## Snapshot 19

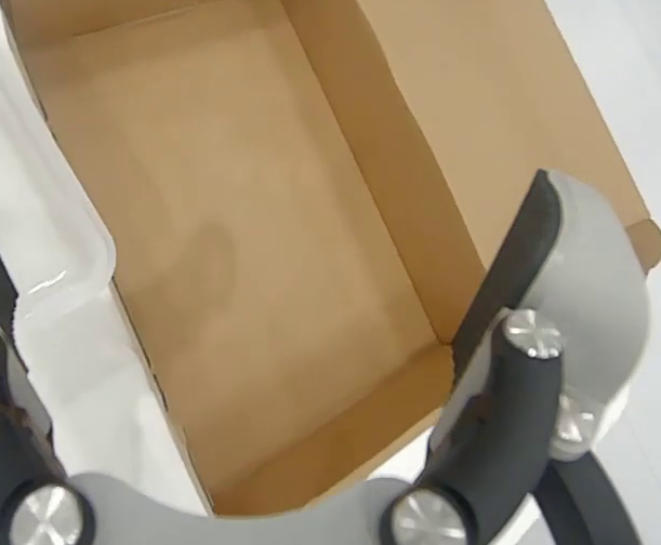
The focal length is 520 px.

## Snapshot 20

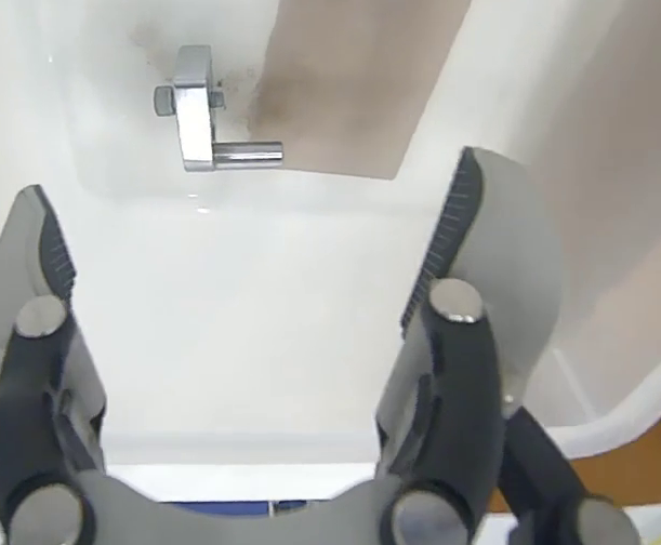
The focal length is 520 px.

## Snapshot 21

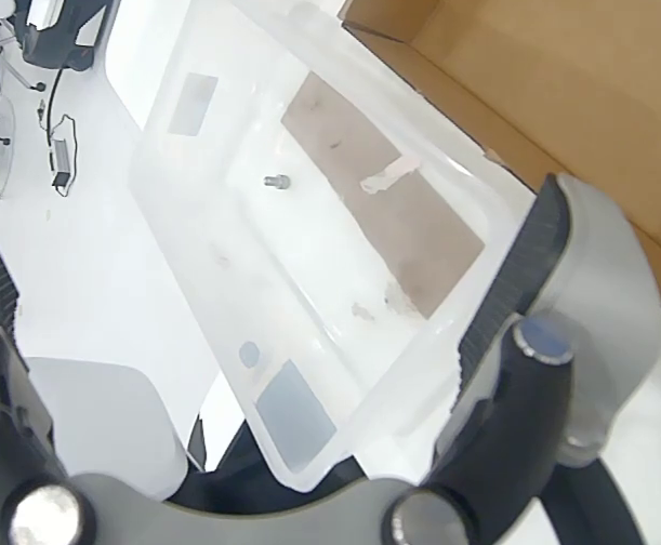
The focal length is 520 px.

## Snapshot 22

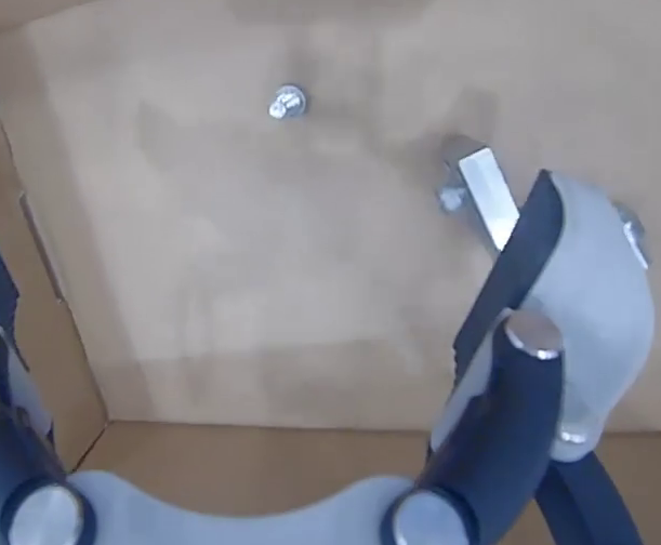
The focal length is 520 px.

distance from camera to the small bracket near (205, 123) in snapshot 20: 15.1 cm.
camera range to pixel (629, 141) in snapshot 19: 179.2 cm.
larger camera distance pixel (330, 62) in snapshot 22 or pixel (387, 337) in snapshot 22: Pixel (387, 337) in snapshot 22.
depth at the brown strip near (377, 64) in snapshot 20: 17.3 cm.
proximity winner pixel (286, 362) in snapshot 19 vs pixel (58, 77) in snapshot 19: Pixel (58, 77) in snapshot 19.
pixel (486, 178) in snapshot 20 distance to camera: 10.5 cm.
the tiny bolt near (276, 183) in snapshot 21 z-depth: 42.7 cm.
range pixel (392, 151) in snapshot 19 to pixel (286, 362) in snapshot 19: 16.2 cm.
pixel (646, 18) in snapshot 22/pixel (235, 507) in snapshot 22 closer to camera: Pixel (646, 18) in snapshot 22.
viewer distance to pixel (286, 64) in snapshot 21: 42.5 cm.
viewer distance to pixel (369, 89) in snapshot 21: 36.9 cm.
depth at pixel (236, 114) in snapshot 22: 18.3 cm.
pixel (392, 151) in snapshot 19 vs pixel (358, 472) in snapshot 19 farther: Pixel (392, 151) in snapshot 19.
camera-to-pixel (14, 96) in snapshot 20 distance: 15.2 cm.
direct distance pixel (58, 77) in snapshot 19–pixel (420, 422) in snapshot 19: 30.0 cm.
